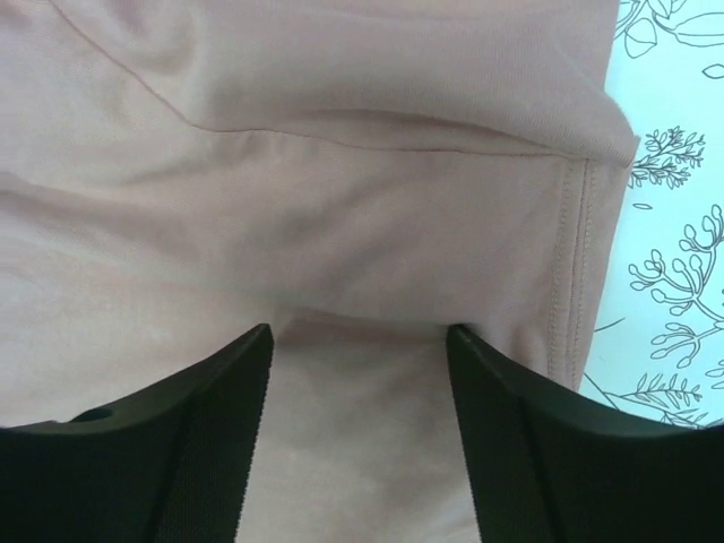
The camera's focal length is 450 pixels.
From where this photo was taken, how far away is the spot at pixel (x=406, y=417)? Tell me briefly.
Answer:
The spot at pixel (x=406, y=417) sits about 165 millimeters away.
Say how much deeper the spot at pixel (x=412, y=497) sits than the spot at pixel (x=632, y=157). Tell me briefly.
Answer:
by 46 millimeters
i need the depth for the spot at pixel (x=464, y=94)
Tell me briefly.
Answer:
That's 121 millimeters.
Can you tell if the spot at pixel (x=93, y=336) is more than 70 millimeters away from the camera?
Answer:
Yes
